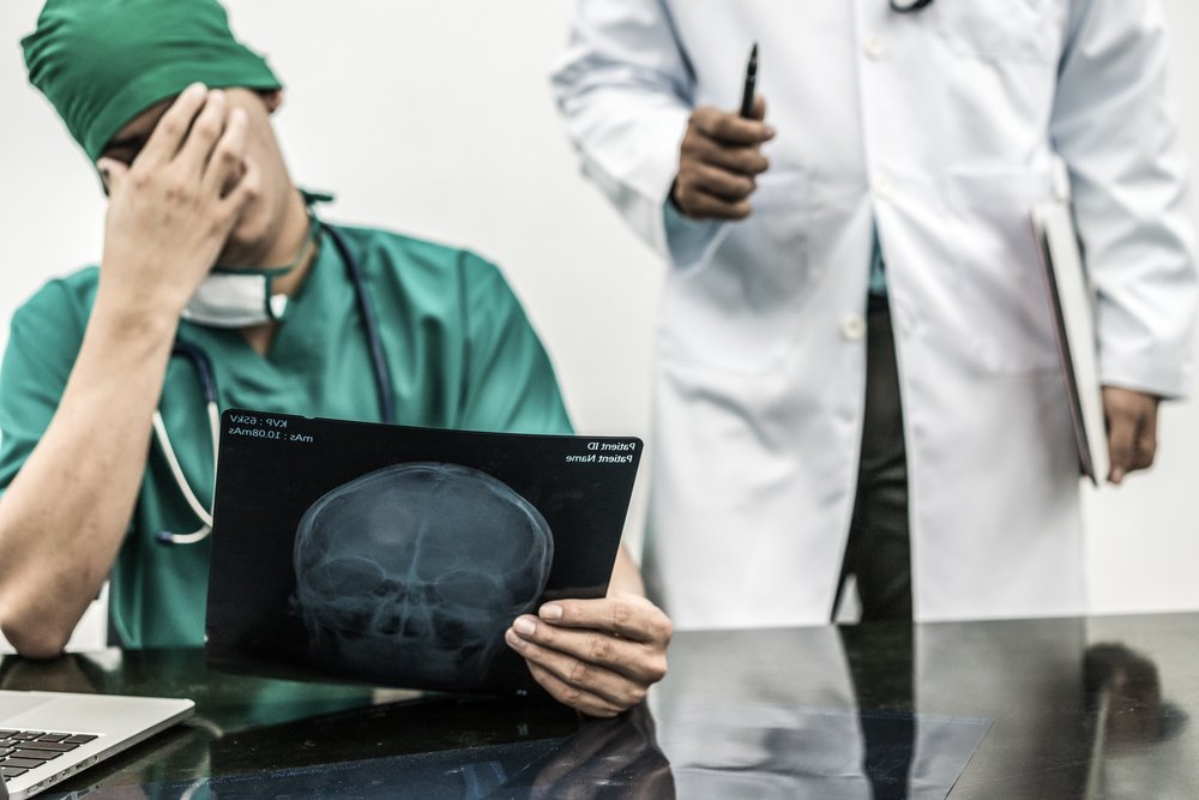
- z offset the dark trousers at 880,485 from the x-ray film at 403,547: 1.9 ft
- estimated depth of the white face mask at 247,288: 5.5 ft
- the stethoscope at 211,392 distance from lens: 5.4 ft
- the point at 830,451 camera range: 6.0 ft
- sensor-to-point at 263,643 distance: 4.5 ft
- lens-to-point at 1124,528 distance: 8.2 ft
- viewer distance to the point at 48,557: 5.0 ft
